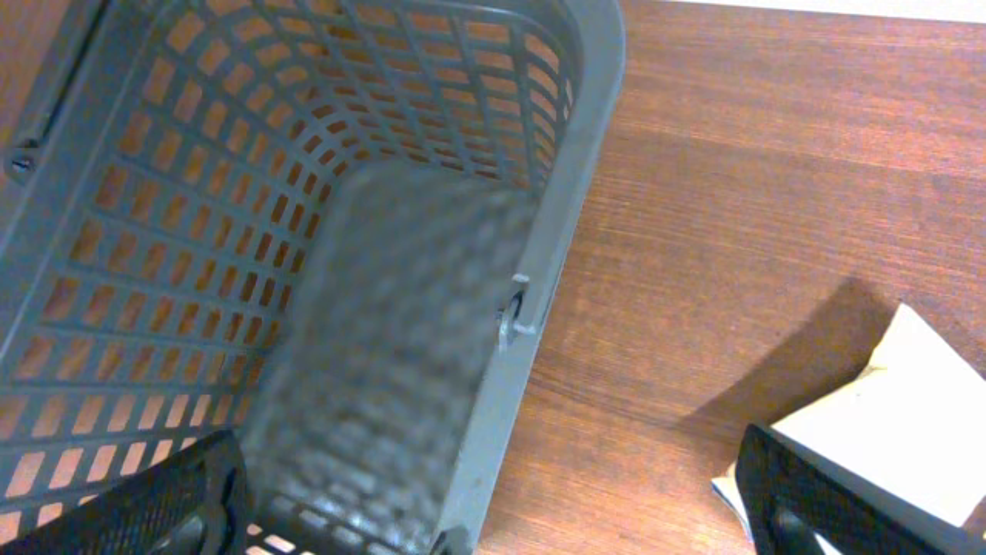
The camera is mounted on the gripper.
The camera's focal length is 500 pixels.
Give the distance from the end effector fingertips to the grey basket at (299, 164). I need it in cm. Answer in JSON.
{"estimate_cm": 42.7}
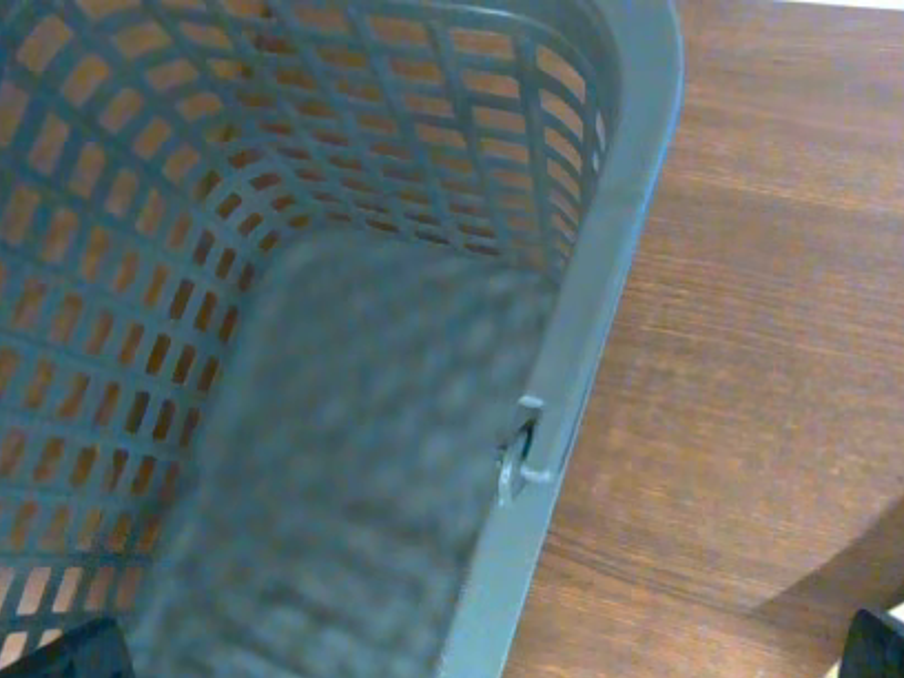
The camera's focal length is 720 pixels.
Give the distance from the end effector fingertips to the grey basket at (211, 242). I need it in cm. Answer in JSON.
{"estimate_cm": 42.5}
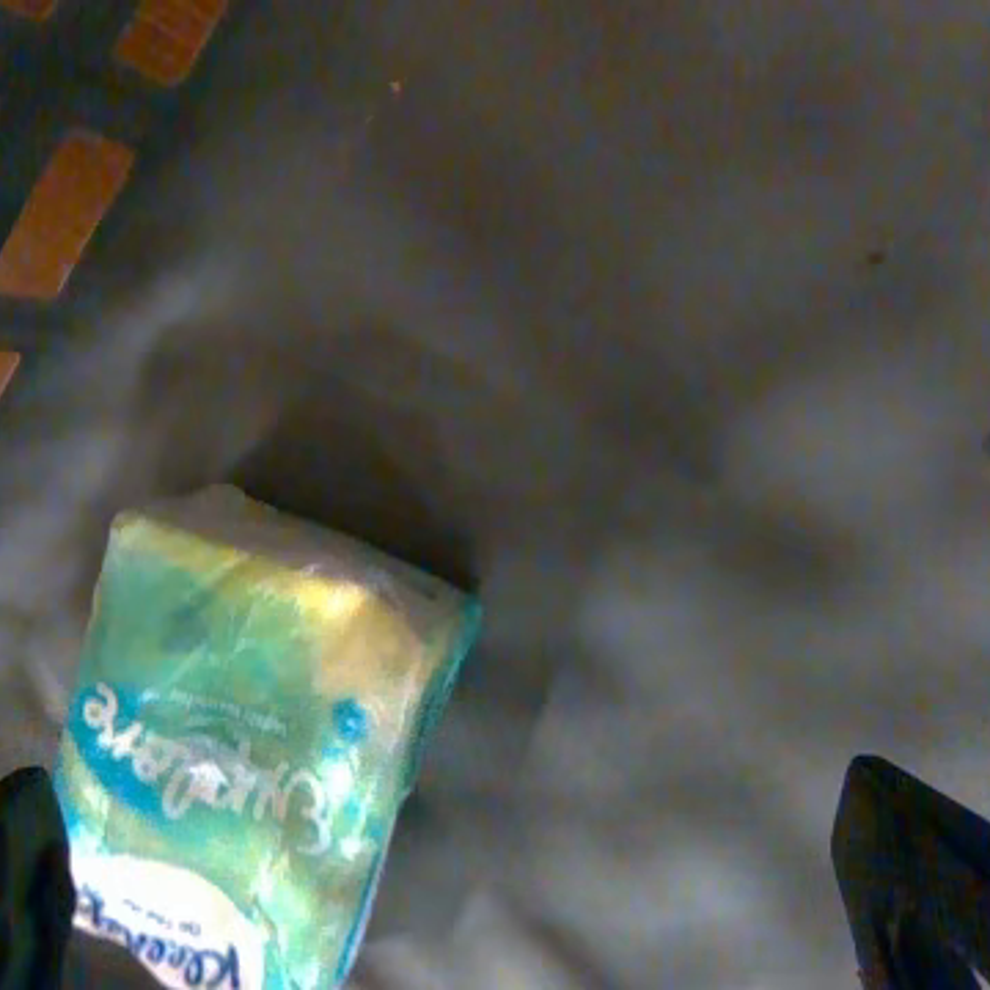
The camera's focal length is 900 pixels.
Give the distance from the end effector fingertips to the pale green packet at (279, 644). I need it in cm. Answer in JSON.
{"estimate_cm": 4.4}
